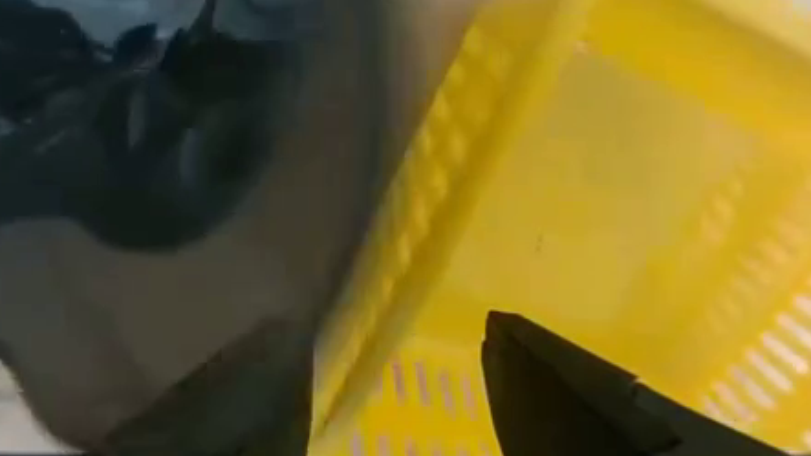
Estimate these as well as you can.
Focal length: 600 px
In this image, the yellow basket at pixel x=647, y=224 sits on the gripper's right.
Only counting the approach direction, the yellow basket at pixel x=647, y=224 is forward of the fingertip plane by 2 inches.
